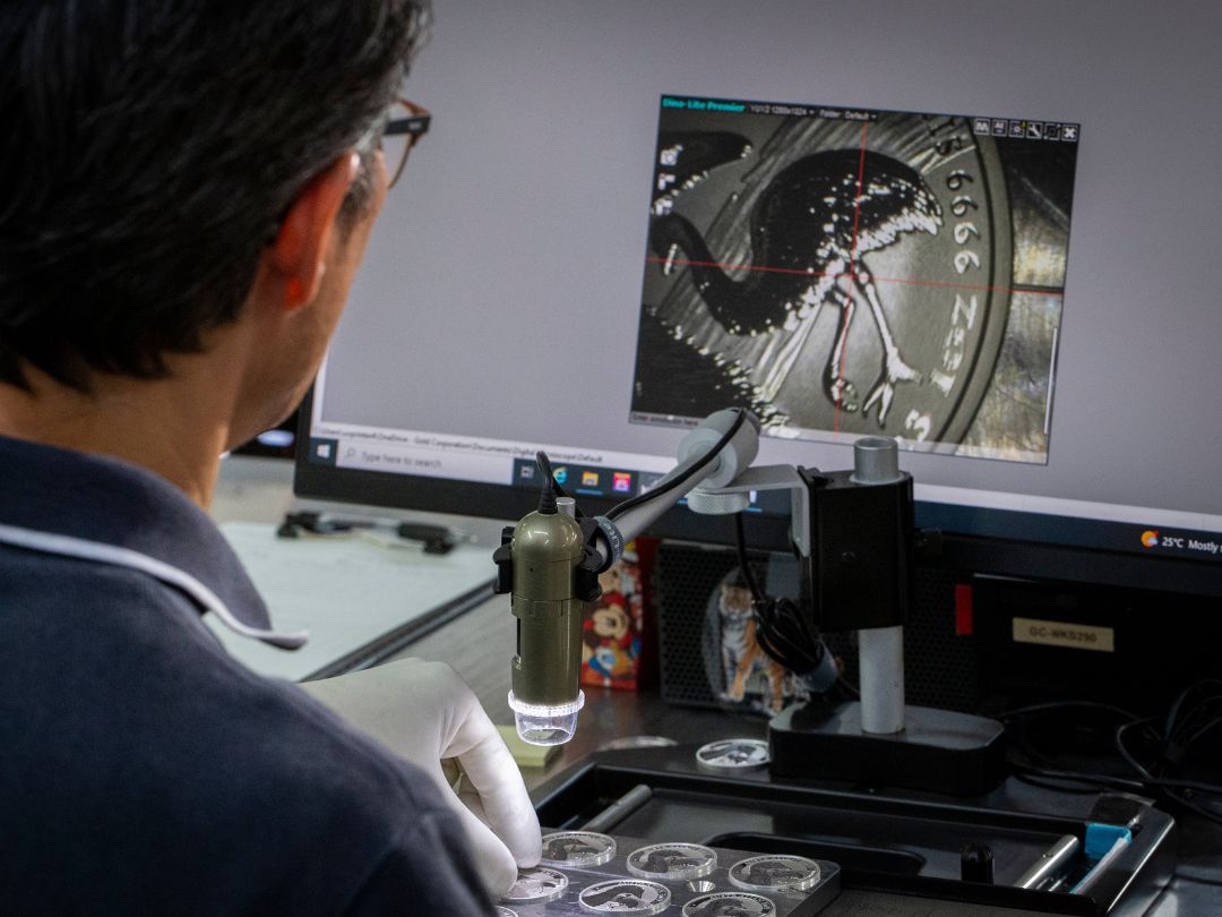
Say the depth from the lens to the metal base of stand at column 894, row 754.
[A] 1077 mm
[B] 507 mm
A
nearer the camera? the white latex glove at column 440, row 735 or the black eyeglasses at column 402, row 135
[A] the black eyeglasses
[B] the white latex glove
B
